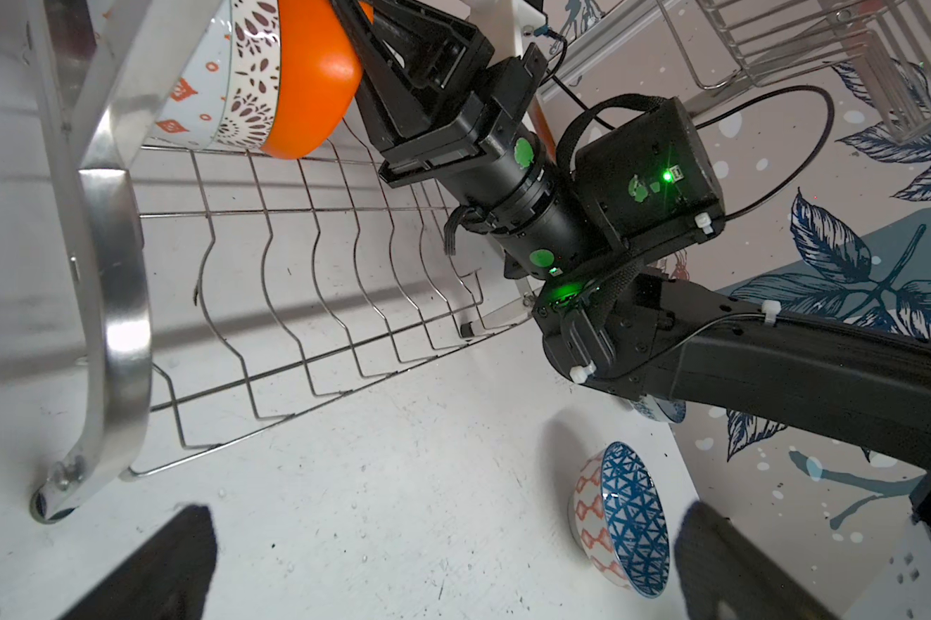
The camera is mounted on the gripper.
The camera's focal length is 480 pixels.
**Question:** whats the distance to the dish rack near [117, 293] from the gripper fingers
**Answer:** ~95 mm.

**Question:** whats the distance to the orange bowl near [304, 81] from the gripper fingers
**Answer:** ~195 mm.

**Question:** whats the distance to the petal-print bowl near [248, 81] from the gripper fingers
**Answer:** ~197 mm.

